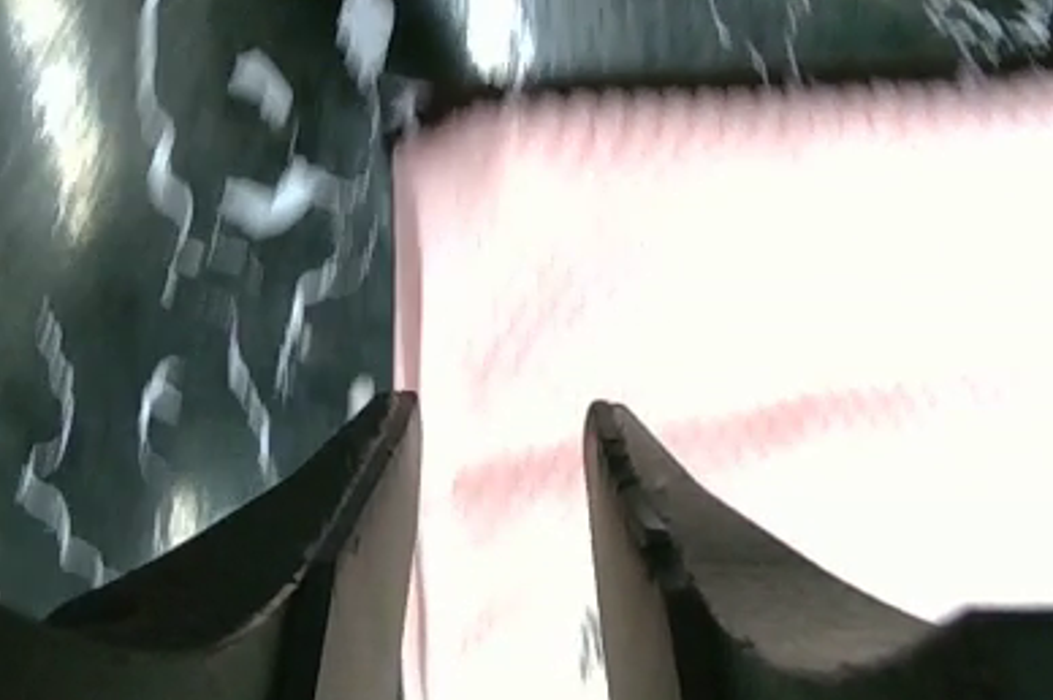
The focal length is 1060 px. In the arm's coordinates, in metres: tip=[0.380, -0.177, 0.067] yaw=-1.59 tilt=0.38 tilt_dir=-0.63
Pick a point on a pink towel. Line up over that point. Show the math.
Pink towel: at (1032, 340)
Going straight down, the gripper lands at: (443, 257)
Offset right in the picture ≈ 0.130 m
Offset up in the picture ≈ -0.035 m
Picture right, in the arm's axes = (cos(yaw), sin(yaw)) = (cos(-1.59), sin(-1.59)) = (-0.019, -1.000)
Picture up, in the arm's axes = (-sin(yaw), cos(yaw)) = (1.000, -0.019)
Move = offset right × picture right + offset up × picture up = 0.130 × (-0.019, -1.000) + (-0.035) × (1.000, -0.019) = (-0.037, -0.129) m
Goal = tip + move = (0.380, -0.177) + (-0.037, -0.129) = (0.343, -0.306) m
Length of the move = √((-0.037)² + (-0.129)²) = 0.134 m
Lined up already (within 0.02 m)? 0.134 ≥ 0.02, so no
